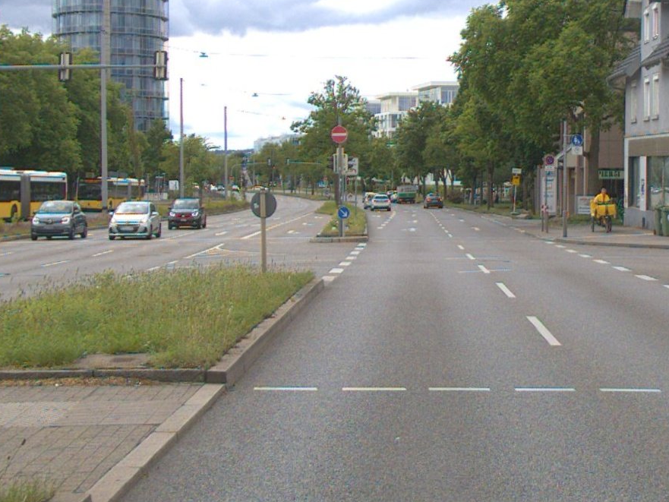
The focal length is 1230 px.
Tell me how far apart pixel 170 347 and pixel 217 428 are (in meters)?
2.70

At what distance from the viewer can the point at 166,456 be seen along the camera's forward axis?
24.0 ft

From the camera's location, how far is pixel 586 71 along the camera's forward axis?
56.9 metres

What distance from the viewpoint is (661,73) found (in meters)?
46.6

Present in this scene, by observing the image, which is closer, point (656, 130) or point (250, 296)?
point (250, 296)

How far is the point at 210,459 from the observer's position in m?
7.39

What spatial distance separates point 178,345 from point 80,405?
1.48 m

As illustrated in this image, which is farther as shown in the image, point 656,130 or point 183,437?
point 656,130

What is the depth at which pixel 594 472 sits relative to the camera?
688 cm

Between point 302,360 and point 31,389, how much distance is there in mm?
2737

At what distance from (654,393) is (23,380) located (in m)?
5.00

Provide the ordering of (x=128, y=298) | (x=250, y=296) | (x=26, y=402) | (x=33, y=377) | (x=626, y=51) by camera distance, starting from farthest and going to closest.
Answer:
(x=626, y=51) > (x=250, y=296) > (x=128, y=298) > (x=33, y=377) > (x=26, y=402)

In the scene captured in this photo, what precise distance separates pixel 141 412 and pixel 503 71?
53.7 m

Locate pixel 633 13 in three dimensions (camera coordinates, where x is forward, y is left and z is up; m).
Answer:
(50.26, -12.52, 9.49)

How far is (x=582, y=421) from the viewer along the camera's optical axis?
8.49 m

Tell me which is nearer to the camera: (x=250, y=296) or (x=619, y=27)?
(x=250, y=296)

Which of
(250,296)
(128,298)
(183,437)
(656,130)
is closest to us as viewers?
(183,437)

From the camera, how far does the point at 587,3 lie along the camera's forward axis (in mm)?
58332

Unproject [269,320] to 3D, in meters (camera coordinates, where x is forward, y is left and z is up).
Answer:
(13.65, 0.70, -0.72)

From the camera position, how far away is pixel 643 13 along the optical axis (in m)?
49.5

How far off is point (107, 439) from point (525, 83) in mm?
53507

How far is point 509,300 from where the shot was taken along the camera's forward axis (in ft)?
59.3

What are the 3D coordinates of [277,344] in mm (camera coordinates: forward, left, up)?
(12815, 578, -916)
